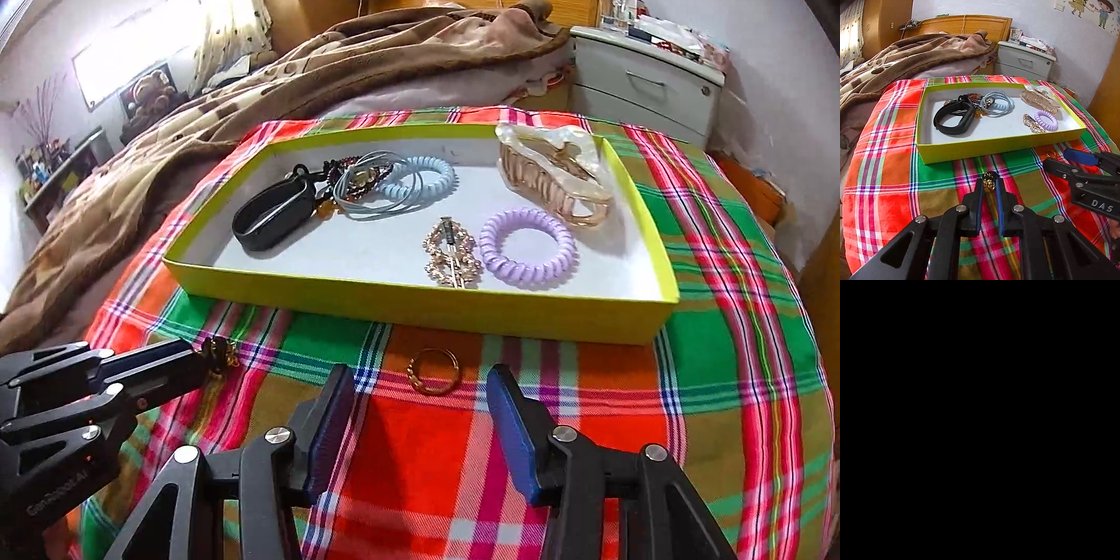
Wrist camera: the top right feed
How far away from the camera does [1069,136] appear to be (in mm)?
190

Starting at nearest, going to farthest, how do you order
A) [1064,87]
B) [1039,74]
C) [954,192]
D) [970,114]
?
[954,192] < [970,114] < [1039,74] < [1064,87]

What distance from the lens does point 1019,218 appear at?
6.6cm

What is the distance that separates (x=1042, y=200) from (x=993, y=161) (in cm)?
7.7

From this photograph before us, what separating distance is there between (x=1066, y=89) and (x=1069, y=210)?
121.6 cm

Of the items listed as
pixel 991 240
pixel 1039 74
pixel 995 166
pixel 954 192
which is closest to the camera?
pixel 991 240

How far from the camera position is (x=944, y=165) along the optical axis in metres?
0.152

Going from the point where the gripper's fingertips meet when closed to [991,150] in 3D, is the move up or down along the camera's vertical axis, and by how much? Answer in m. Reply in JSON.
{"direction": "up", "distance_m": 0.030}

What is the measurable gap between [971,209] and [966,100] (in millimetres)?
193

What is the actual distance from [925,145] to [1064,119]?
0.893 feet

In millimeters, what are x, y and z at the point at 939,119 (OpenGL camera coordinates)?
(-61, 32, -193)

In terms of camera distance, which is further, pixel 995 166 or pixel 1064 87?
pixel 1064 87

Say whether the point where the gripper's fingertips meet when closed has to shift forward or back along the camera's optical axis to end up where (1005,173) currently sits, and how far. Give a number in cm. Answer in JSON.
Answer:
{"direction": "forward", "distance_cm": 2.4}

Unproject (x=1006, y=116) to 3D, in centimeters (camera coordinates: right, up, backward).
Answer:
(4.7, 4.2, -22.6)

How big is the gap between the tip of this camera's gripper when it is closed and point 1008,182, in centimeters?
2.9

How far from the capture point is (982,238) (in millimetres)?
101

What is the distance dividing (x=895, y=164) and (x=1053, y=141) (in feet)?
0.759

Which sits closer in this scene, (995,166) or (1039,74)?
(995,166)

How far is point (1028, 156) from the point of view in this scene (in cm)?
17.4

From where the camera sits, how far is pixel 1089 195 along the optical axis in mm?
73

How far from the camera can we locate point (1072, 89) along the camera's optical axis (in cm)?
105.3

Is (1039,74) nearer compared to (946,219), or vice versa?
(946,219)

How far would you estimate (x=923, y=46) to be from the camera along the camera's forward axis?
0.755 m

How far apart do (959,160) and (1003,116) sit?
114mm

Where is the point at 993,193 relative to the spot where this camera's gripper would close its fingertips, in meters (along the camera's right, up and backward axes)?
(0.006, -0.015, -0.007)

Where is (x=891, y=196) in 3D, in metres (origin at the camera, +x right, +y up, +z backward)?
(-0.101, -0.061, -0.114)

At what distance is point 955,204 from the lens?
12.1 cm
